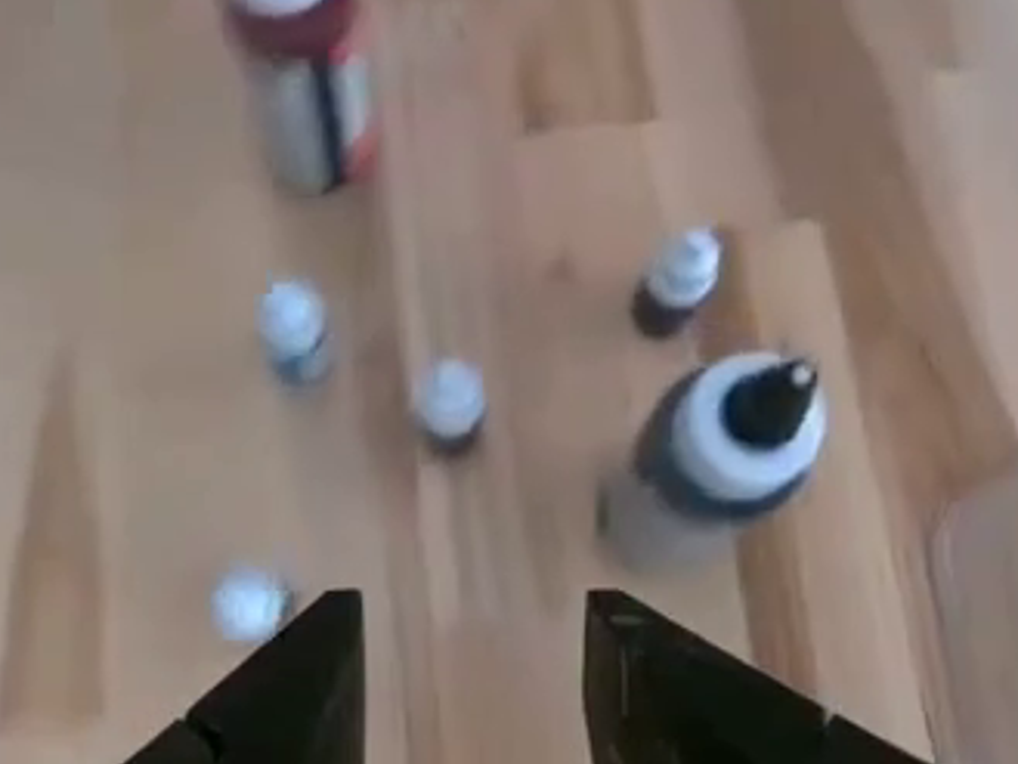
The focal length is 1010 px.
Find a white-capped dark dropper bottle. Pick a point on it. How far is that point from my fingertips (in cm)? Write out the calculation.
Where the fingertips would meet: at (484, 626), depth ~ 10.9 cm
White-capped dark dropper bottle: at (731, 437), depth ~ 19.5 cm
Ahead = object depth - fingertip depth = 19.5 - 10.9 = 8.6 cm
Right of the fingertips ~ 5.7 cm
Down from the fingertips ~ -2.2 cm
Distance = sqrt(ahead**2 + right**2 + down**2) = sqrt(8.6**2 + 5.7**2 + (-2.2)**2) = 10.5 cm
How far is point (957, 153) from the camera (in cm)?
31.1
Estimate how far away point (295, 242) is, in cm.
31.2
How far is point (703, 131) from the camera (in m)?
0.316
